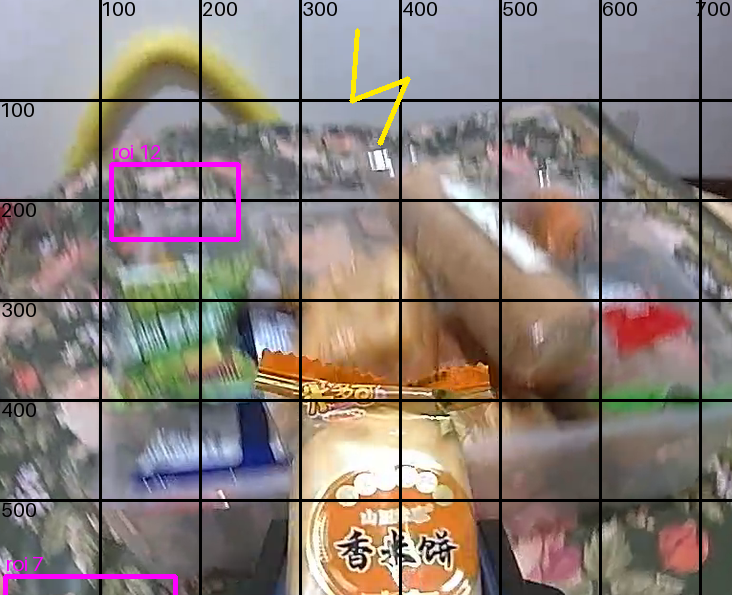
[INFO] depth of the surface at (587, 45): 1442 mm
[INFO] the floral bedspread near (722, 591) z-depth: 193 mm
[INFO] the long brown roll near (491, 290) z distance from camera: 203 mm
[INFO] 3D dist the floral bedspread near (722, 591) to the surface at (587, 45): 1565 mm
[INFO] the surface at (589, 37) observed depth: 1428 mm
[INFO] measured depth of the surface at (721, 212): 457 mm
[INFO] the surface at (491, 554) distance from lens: 95 mm
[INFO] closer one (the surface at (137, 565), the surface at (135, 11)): The surface at (137, 565)
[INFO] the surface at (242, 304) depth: 205 mm
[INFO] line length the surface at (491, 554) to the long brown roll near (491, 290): 121 mm
